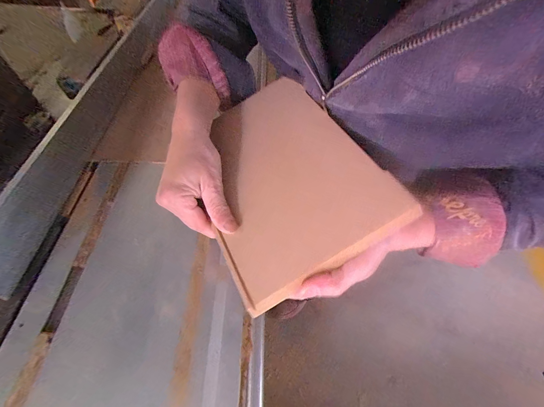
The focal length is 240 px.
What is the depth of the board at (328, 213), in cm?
28.9
